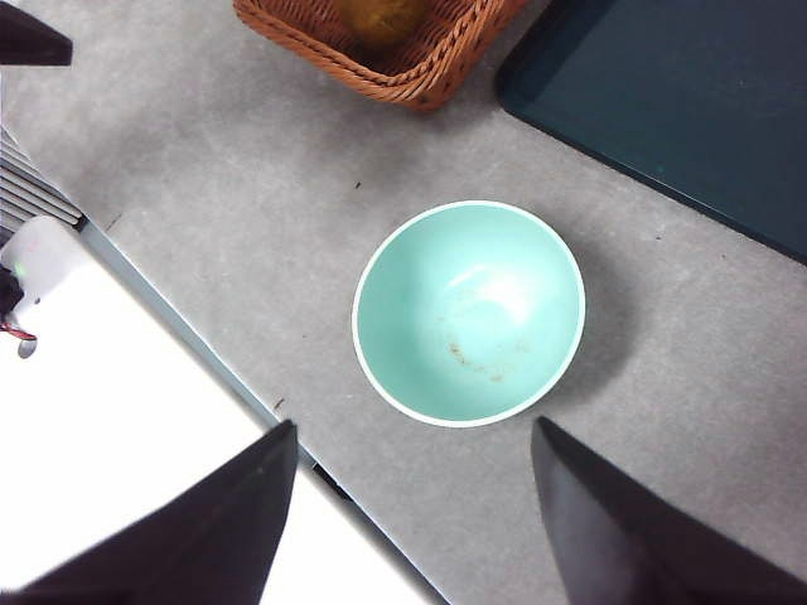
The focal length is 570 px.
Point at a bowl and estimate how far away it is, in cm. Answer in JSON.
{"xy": [469, 303], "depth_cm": 34.4}
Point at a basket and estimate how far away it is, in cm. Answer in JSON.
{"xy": [421, 74], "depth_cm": 33.4}
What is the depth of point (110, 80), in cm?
52.1
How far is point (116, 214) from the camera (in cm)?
46.2
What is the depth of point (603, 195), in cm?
34.4
